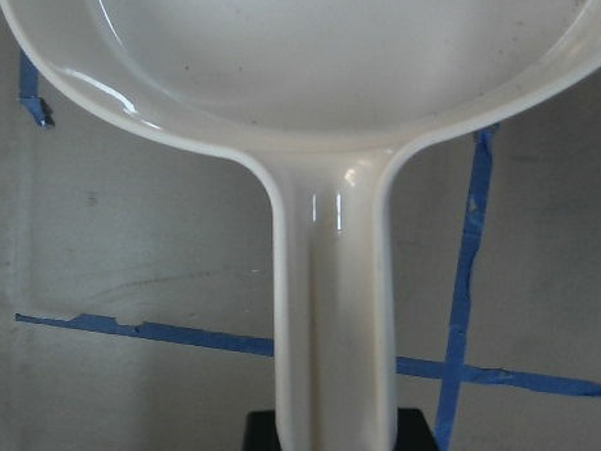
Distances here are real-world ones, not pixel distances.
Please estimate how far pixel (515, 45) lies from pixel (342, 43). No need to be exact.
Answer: 0.06 metres
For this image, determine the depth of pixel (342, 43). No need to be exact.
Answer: 0.22 metres
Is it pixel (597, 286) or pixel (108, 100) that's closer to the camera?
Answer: pixel (108, 100)
